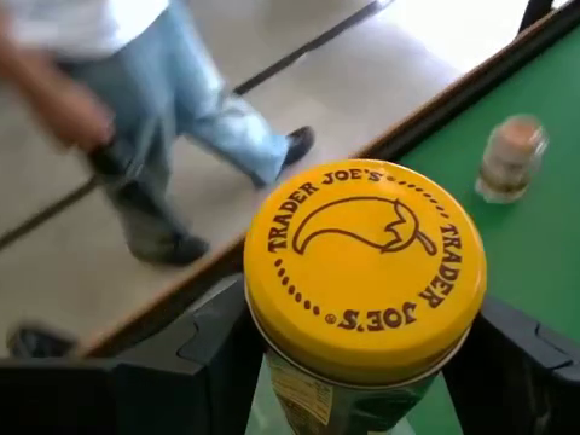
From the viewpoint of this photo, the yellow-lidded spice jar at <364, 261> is 2.9 in away.
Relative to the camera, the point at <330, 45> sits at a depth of 70.3 in.
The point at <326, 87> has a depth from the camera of 64.6 in.
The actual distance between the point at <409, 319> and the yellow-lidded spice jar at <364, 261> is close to 0.5 in.
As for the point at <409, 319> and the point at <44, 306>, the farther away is the point at <44, 306>.
